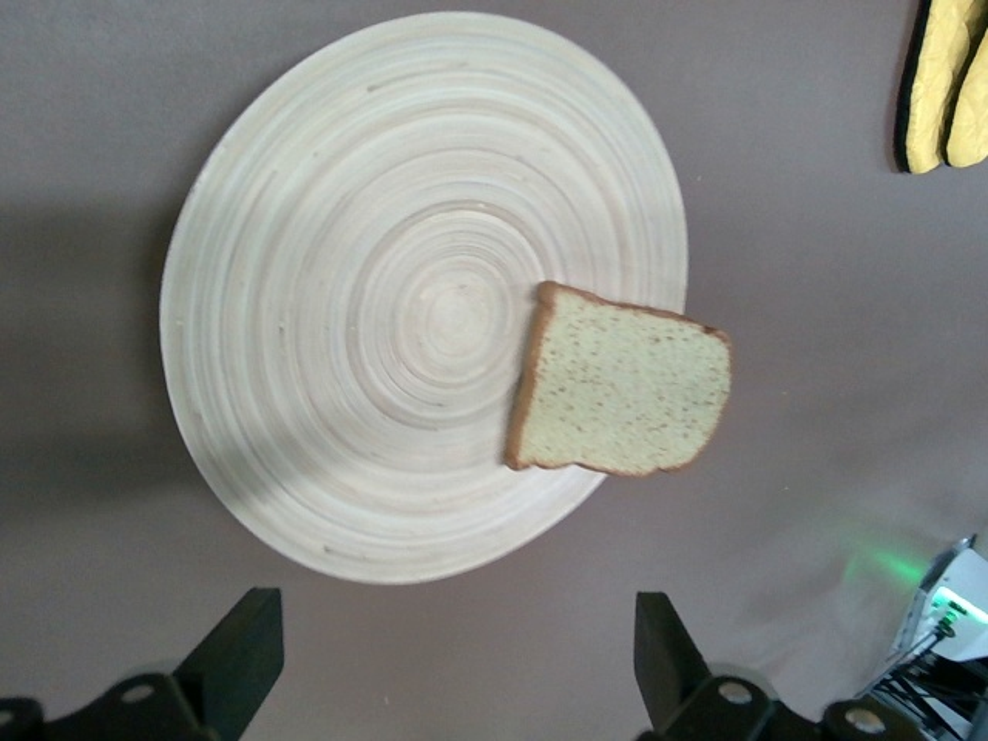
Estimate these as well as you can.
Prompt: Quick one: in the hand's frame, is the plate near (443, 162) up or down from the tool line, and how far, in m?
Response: The up/down offset of the plate near (443, 162) from the tool axis, in the end effector's frame, is 0.157 m up.

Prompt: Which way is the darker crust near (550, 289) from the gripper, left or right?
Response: Pretty sure it's right.

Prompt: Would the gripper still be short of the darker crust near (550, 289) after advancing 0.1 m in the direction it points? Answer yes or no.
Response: Yes

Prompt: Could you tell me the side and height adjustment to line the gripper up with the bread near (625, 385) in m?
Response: About 0.089 m to the right and 0.039 m up.

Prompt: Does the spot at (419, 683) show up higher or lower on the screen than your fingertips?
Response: In the shot, the spot at (419, 683) appears lower than the fingertips.

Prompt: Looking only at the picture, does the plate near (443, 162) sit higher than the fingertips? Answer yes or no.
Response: Yes.

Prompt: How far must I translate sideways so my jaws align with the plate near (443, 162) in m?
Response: 0.017 m to the left, roughly.

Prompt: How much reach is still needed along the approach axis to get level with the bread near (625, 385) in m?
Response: Estimated 0.213 m.

